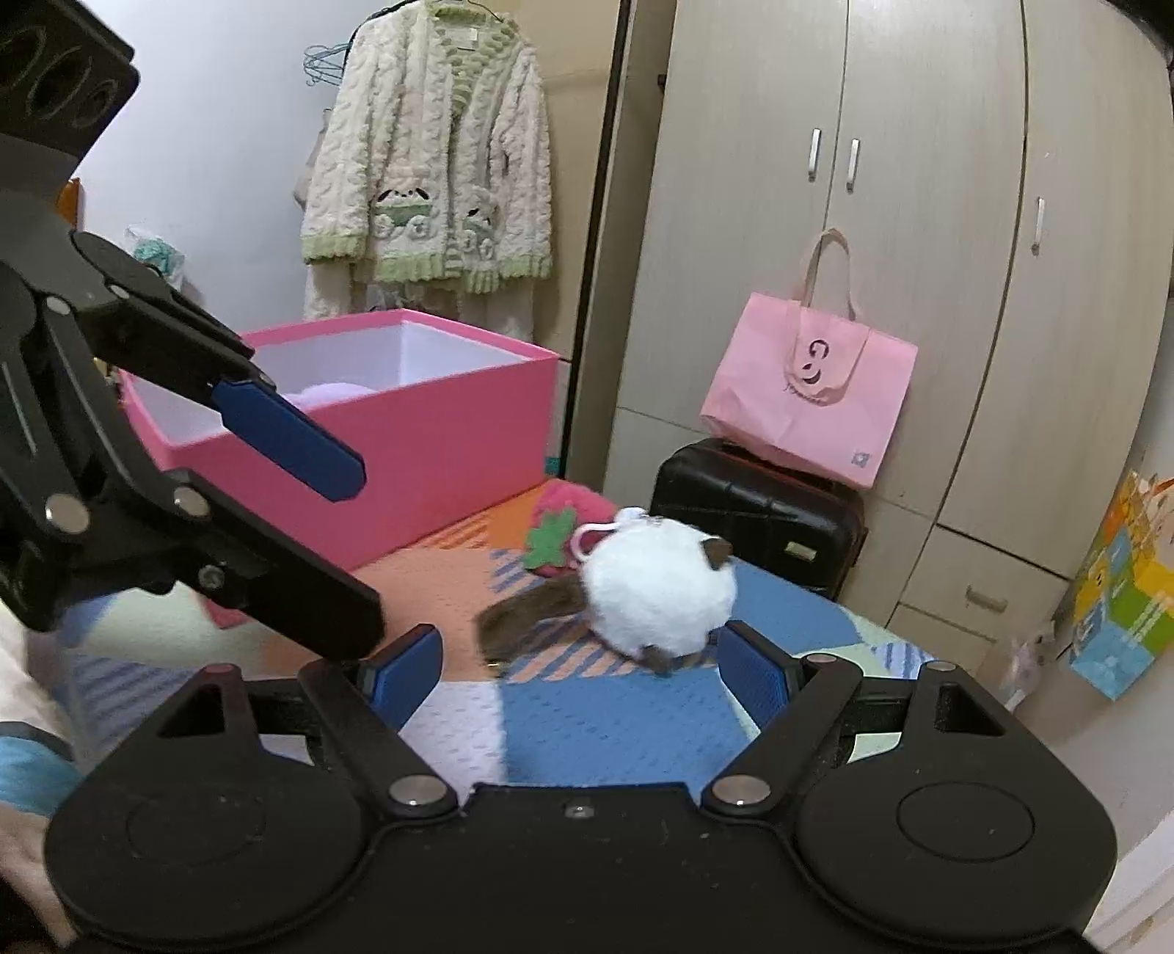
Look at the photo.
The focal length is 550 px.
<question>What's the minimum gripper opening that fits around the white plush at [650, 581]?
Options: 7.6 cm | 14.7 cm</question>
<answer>7.6 cm</answer>
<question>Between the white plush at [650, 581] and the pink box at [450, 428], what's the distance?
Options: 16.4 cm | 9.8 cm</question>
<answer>16.4 cm</answer>
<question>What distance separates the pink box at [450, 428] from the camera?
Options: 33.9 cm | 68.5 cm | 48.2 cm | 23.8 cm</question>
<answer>33.9 cm</answer>
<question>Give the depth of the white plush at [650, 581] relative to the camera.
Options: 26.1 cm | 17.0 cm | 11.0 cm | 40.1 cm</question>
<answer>26.1 cm</answer>
